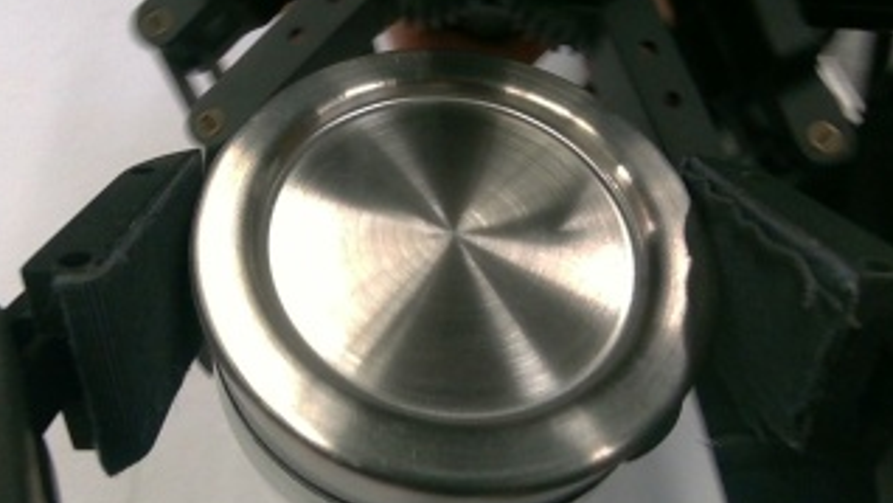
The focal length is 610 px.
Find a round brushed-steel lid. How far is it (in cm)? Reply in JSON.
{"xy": [445, 257], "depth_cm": 8.3}
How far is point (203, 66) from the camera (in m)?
0.120
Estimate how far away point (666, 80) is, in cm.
11.2
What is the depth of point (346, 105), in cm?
9.3
